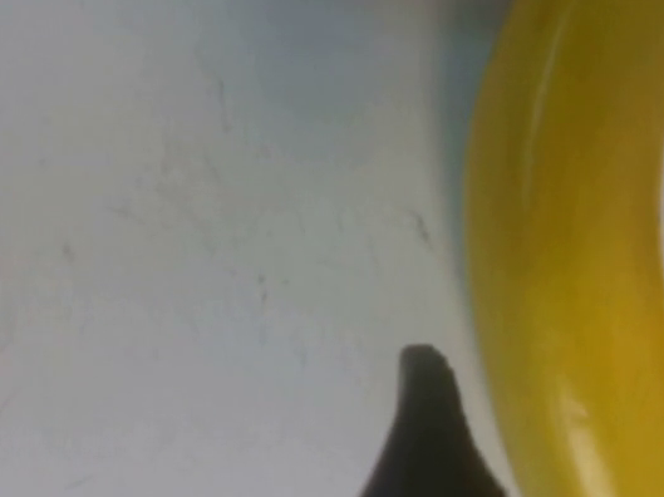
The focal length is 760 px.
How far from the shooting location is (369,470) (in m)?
0.195

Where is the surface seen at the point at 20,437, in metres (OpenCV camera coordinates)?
(-0.080, 0.049, 0.195)

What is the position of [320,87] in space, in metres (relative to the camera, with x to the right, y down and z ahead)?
(-0.003, -0.041, 0.194)

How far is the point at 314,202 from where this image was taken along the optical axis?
19.4cm

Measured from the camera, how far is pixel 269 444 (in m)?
0.195

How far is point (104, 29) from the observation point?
0.193 m

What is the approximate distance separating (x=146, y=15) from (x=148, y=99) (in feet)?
0.069

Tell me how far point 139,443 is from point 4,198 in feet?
0.235

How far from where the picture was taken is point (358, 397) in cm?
19.5

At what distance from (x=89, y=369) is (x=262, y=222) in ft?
0.193

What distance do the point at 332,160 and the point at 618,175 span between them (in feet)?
0.223

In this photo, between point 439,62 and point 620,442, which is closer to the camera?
point 620,442

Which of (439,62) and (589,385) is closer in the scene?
(589,385)

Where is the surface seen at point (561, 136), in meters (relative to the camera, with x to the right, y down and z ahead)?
(0.047, -0.023, 0.158)

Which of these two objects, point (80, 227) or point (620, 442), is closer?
point (620, 442)

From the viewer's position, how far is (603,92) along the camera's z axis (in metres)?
0.159

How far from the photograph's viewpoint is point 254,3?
0.193 metres

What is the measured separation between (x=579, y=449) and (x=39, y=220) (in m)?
0.139

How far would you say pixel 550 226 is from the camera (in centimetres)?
15.9

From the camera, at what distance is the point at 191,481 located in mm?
195

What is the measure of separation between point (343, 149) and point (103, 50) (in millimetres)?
65
